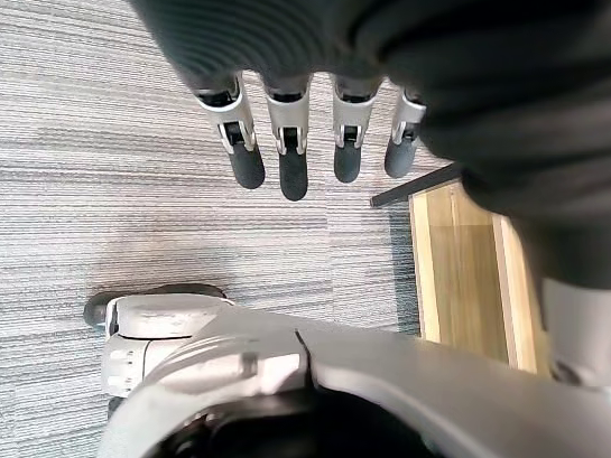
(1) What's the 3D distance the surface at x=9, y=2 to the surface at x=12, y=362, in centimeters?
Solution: approx. 48.9 cm
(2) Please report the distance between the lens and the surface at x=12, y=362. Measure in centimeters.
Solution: approx. 44.7 cm
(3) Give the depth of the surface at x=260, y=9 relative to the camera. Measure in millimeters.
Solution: approx. 66 mm
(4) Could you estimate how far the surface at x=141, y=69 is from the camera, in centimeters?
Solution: approx. 53.5 cm
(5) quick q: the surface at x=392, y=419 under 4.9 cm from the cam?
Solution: no
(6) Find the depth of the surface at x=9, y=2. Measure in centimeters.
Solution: approx. 48.2 cm
